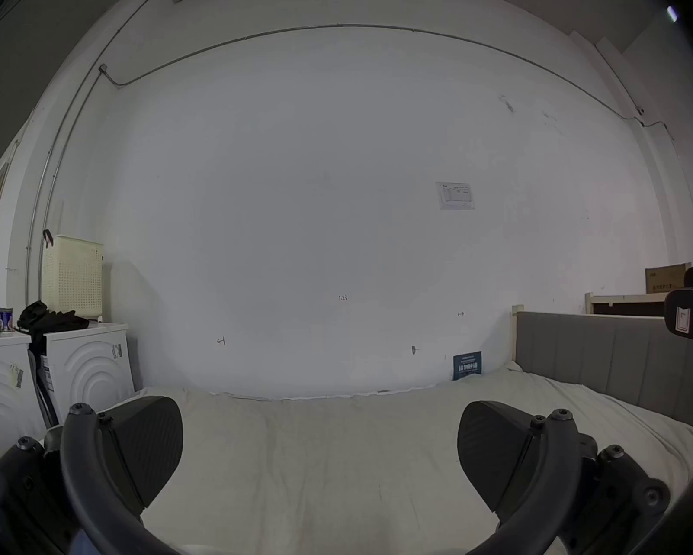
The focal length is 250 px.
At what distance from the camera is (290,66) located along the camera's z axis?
1284 mm

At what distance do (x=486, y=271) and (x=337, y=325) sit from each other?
2.846 ft

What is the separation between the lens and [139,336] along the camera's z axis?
3.671 feet

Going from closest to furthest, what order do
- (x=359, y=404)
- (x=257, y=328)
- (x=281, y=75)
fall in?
(x=359, y=404)
(x=257, y=328)
(x=281, y=75)

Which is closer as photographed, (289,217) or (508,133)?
(289,217)

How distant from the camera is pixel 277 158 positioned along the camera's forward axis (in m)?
1.224

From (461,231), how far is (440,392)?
83.2 centimetres

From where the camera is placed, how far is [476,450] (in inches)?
2.83

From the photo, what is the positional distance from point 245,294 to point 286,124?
1008 millimetres

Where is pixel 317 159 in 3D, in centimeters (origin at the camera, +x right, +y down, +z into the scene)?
(-14.9, -63.8, 123.4)

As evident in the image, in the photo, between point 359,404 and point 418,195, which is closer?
point 359,404

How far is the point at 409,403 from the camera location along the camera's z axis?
3.062 ft

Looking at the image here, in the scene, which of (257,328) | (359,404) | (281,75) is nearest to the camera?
(359,404)

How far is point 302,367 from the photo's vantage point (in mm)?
1152

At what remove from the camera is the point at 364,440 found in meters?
0.661

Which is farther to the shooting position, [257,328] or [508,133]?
[508,133]

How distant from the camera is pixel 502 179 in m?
1.292

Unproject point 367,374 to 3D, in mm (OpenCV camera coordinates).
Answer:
(112, 478, 1163)

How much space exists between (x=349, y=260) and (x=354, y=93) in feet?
3.549

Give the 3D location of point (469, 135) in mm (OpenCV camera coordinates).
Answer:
(809, -903, 1305)

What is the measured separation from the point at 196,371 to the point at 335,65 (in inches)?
84.70

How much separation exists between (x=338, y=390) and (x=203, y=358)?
74.3 centimetres

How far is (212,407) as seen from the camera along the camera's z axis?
2.783 ft
